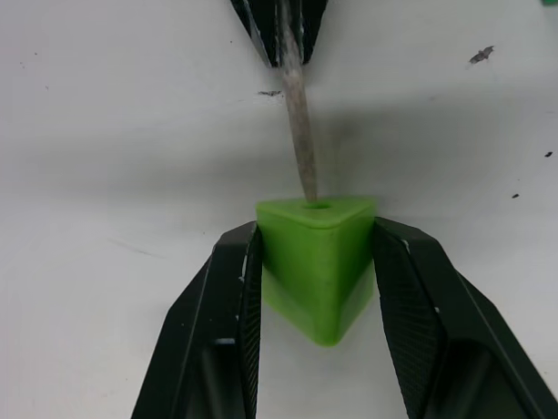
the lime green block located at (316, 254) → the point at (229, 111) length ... 0.049 metres
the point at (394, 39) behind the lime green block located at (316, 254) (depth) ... 0.022 metres
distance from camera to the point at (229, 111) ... 0.100 metres
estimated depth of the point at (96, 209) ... 0.104 metres
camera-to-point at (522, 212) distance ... 0.103 metres
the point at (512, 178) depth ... 0.102 metres
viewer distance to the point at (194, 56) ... 0.099 metres
